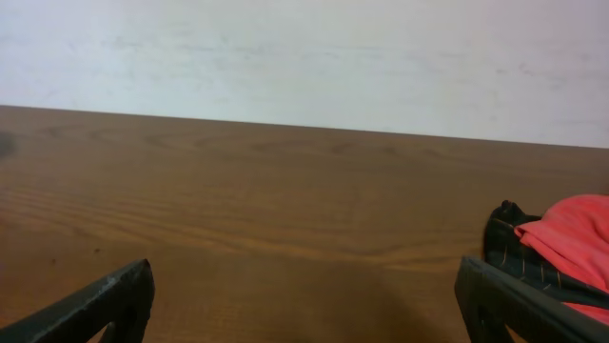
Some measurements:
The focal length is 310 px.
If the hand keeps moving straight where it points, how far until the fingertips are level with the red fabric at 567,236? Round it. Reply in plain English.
The along-axis distance from the fingertips to the red fabric at 567,236 works out to 19 cm.

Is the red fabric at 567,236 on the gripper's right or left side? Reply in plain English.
In this image, the red fabric at 567,236 sits on the gripper's right.

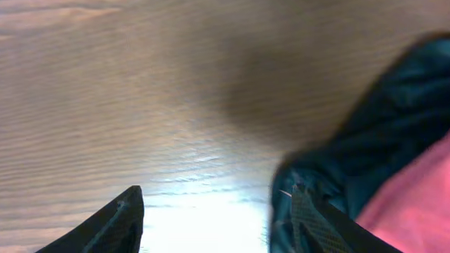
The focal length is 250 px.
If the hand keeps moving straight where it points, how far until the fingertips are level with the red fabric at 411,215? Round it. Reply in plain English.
The along-axis distance from the fingertips to the red fabric at 411,215 works out to 3 cm.

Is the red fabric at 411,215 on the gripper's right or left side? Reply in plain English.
In this image, the red fabric at 411,215 sits on the gripper's right.

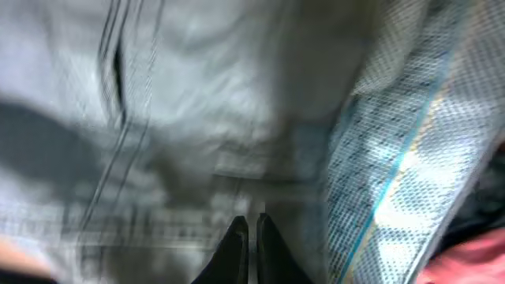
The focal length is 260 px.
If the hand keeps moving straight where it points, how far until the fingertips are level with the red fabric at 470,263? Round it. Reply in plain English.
The along-axis distance from the fingertips to the red fabric at 470,263 works out to 4 cm.

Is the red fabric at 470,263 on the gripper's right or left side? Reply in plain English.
In this image, the red fabric at 470,263 sits on the gripper's right.

